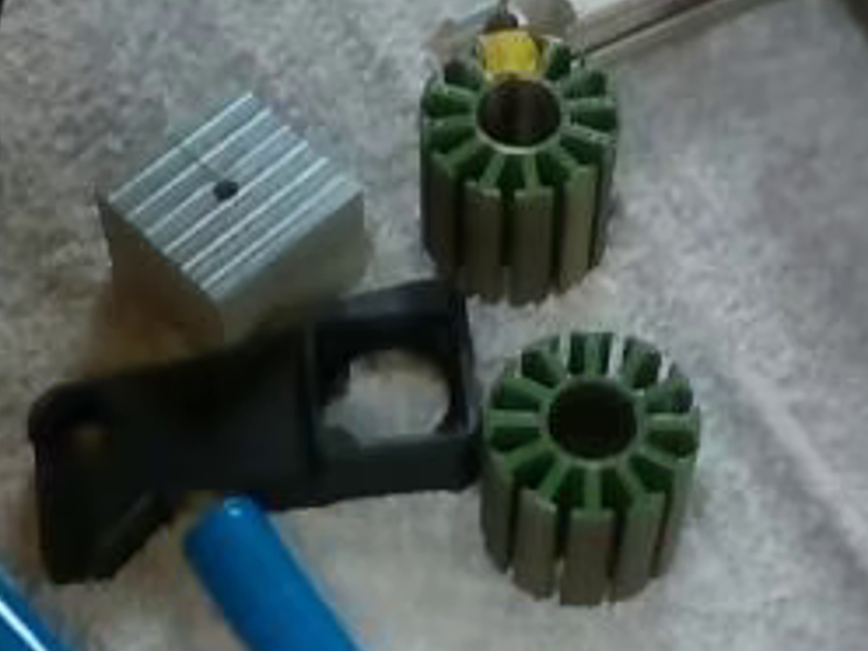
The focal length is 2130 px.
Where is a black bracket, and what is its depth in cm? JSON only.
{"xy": [246, 421], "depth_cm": 41.5}
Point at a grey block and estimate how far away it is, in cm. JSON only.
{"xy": [232, 211], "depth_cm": 42.2}
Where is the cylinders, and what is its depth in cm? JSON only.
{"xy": [299, 649], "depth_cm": 39.5}
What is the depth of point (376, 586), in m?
0.41
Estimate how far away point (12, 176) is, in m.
0.46
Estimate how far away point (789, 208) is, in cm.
44.7
